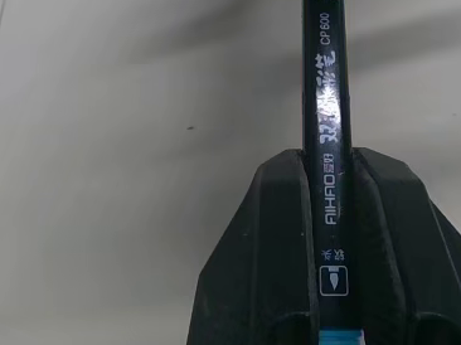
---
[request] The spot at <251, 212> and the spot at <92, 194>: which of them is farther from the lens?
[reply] spot at <92, 194>
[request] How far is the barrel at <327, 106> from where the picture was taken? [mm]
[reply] 93
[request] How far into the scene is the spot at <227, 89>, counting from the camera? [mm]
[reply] 182
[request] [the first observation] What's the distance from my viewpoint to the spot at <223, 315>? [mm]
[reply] 63
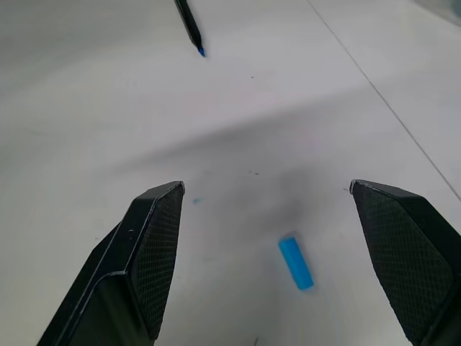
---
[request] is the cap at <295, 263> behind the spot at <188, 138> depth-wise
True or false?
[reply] False.
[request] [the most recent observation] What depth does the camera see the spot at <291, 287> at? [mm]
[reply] 157
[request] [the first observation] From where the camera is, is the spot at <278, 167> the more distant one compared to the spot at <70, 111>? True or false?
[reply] False.
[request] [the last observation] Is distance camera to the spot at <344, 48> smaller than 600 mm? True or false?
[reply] True.
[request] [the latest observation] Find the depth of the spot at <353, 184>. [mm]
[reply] 101
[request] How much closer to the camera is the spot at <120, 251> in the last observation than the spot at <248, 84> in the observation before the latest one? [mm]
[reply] 117
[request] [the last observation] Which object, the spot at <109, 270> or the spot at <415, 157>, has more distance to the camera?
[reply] spot at <415, 157>
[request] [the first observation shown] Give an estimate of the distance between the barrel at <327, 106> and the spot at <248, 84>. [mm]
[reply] 88
